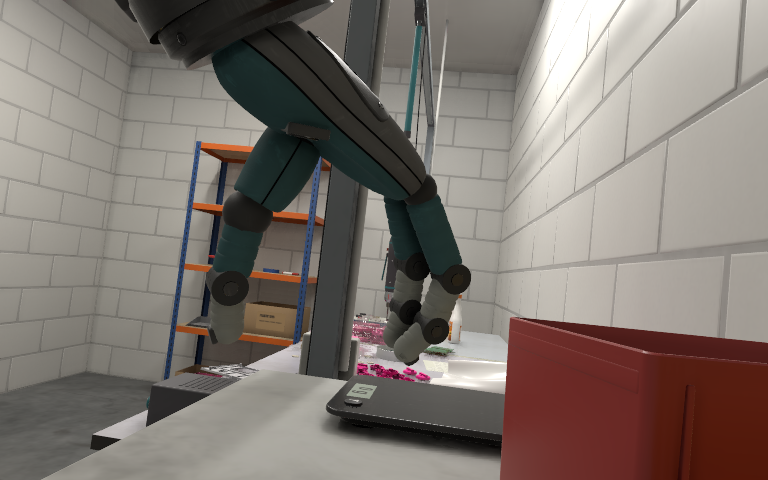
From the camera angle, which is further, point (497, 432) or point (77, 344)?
point (77, 344)

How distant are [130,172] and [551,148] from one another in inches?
132.42

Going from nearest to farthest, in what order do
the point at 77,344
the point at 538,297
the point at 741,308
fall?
the point at 741,308 → the point at 538,297 → the point at 77,344

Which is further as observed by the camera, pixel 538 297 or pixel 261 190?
pixel 538 297

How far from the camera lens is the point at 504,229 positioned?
3505 millimetres

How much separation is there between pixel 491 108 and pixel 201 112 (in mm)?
2267

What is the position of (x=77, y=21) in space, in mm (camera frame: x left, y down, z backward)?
(2134, -1521, -3508)

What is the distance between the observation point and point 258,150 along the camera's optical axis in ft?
0.624

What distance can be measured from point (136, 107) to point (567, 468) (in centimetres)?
451.2

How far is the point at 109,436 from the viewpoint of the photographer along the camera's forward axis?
2.486 feet

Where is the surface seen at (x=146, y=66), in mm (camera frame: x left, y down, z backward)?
(1931, -1411, -4097)

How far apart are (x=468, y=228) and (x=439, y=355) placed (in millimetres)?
1935

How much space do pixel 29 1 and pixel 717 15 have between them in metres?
3.740

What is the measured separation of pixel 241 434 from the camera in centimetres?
41.7

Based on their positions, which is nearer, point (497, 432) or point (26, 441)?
point (497, 432)

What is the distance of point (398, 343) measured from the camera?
8.61 inches

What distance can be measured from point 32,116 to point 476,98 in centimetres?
299.7

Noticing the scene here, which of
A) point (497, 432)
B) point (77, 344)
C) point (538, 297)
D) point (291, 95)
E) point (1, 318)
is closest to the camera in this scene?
point (291, 95)

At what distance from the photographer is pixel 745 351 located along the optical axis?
391mm

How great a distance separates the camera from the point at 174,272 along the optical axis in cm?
393.4

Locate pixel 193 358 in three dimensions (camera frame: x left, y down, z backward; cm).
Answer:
(146.1, 90.9, -386.5)

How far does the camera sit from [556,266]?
69.24 inches

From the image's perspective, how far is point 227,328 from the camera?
0.644 ft
